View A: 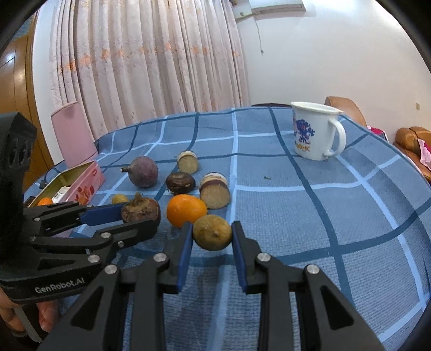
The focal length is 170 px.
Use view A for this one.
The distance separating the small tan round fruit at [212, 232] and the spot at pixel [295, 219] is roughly 0.100 meters.
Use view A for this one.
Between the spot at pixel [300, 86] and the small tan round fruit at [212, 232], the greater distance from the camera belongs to the spot at pixel [300, 86].
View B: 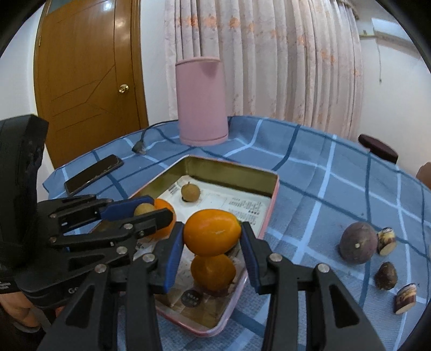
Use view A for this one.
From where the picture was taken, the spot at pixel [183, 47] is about 1.190 meters away.
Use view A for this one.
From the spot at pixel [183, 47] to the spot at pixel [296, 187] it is 1.715 meters.
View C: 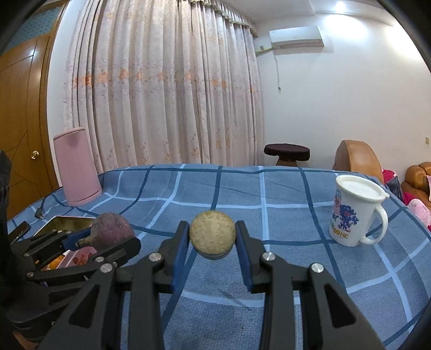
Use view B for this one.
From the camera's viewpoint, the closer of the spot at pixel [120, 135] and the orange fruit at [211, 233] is the orange fruit at [211, 233].
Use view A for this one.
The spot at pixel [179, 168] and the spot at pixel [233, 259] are 0.175 meters apart.
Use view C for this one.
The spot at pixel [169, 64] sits 1.106 meters from the camera.
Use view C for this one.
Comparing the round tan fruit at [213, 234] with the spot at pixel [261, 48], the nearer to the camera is the round tan fruit at [213, 234].
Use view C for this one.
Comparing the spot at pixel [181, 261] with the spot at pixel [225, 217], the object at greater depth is the spot at pixel [225, 217].
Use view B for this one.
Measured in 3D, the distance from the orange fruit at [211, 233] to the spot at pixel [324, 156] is 0.346 meters.
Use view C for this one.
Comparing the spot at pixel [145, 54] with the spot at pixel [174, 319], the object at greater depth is the spot at pixel [145, 54].
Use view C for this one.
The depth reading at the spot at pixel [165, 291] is 0.065 meters.
